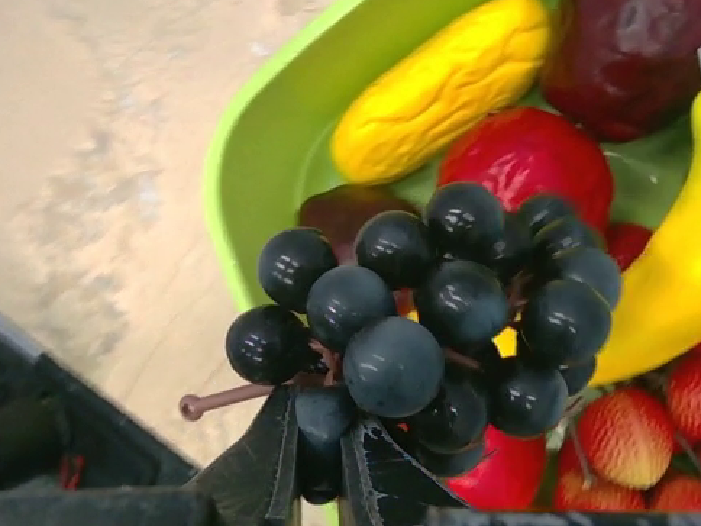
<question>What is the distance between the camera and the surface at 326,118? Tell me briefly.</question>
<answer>The surface at 326,118 sits about 32.9 centimetres away.</answer>
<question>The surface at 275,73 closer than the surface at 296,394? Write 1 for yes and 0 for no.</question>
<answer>0</answer>
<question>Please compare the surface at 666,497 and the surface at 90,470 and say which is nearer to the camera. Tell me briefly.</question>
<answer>The surface at 666,497 is nearer.</answer>
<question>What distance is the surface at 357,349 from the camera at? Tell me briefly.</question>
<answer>Its depth is about 11.5 centimetres.</answer>
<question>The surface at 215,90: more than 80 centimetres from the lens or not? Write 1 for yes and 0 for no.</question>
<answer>0</answer>
